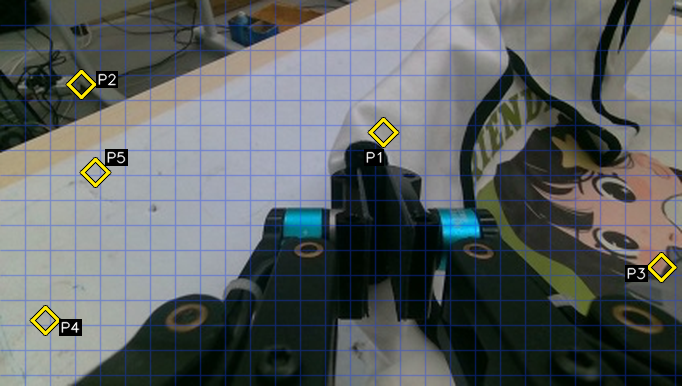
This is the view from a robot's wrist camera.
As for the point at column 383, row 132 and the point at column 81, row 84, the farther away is the point at column 81, row 84.
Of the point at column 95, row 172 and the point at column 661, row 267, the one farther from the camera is the point at column 95, row 172.
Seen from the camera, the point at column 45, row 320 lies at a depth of 0.178m.
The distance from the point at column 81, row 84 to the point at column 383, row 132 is 1.772m.
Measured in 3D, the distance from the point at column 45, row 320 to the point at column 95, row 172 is 0.110m.
